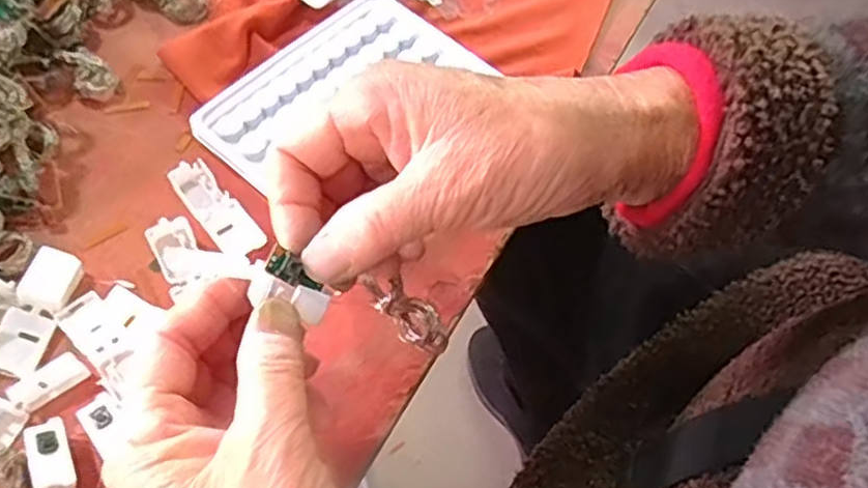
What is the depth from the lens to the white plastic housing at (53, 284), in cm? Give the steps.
Edge pixels: (66, 252), (33, 309)
Real size across the line of sight ~ 2.8 cm
Size in pixels = sqrt((66 - 33)**2 + (309 - 252)**2) = 66 px
Focal length ~ 730 px
Distance = focal length * real size / size in pixels = 730 * 2.8 / 66 = 31.0 cm
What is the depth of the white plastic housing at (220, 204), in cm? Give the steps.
Edge pixels: (178, 164), (251, 253)
Real size across the line of sight ~ 5.2 cm
Size in pixels = sqrt((251 - 178)**2 + (253 - 164)**2) = 115 px
Distance = focal length * real size / size in pixels = 730 * 5.2 / 115 = 33.0 cm
